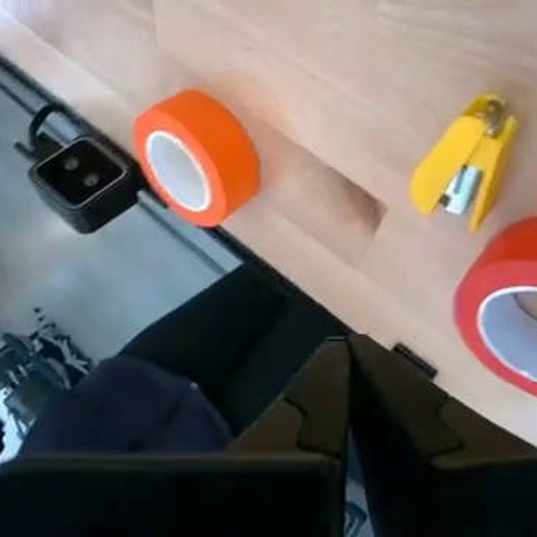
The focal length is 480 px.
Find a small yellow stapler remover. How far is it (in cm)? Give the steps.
Position in the image: (455, 179)
Edges: (442, 206), (506, 109)
Span in the image = sqrt((506 - 442)**2 + (206 - 109)**2) = 116 px
Actual span ~ 3.5 cm
Distance from the camera = focal length * actual span / span in the image = 480 * 3.5 / 116 = 14.5 cm
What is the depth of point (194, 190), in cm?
23.9
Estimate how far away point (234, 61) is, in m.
0.201
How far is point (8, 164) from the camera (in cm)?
292.5
